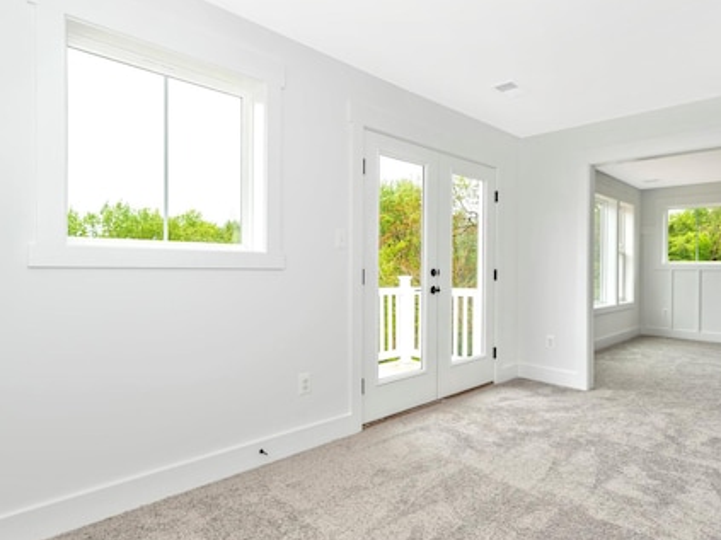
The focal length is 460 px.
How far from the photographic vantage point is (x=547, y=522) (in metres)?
1.98

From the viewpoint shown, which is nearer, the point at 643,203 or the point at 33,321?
the point at 33,321

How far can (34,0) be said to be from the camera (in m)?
1.96

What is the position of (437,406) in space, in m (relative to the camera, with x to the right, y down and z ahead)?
(0.63, 1.09, 3.66)

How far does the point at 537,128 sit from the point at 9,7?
3.86 meters

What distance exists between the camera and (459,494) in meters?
2.25

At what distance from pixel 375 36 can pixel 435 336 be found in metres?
2.28

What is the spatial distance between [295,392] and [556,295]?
8.97 ft

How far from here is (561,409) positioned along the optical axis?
138 inches

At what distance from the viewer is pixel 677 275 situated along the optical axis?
264 inches

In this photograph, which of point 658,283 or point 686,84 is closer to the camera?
point 686,84

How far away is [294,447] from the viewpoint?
9.26ft

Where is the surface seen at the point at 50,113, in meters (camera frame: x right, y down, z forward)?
(-1.26, -0.65, 2.02)

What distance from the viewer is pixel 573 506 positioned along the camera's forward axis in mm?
2094

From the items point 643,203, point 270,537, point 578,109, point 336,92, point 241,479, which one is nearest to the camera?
point 270,537

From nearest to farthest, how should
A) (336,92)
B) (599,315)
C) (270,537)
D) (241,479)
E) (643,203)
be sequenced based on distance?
1. (270,537)
2. (241,479)
3. (336,92)
4. (599,315)
5. (643,203)

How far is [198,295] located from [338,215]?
101 cm

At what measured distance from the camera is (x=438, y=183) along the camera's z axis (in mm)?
3740

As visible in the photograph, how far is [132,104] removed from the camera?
2.38m

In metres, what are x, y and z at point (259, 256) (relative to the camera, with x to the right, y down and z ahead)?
(-0.55, -0.08, 2.65)

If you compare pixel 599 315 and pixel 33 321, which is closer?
pixel 33 321

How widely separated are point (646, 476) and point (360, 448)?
1613 millimetres

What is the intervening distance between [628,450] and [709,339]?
509 centimetres
